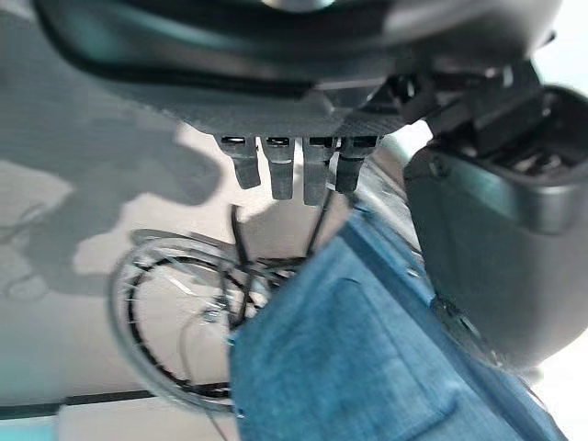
How far off is the spot at pixel (355, 160) from whoever took this picture (millimeters)?
=> ~133 mm.
How far off is the spot at pixel (283, 398) from whoever took this picture (millimeters)?
=> ~460 mm.
How far off is the spot at pixel (223, 191) from whoever took this picture (millimeters)?
=> ~722 mm.
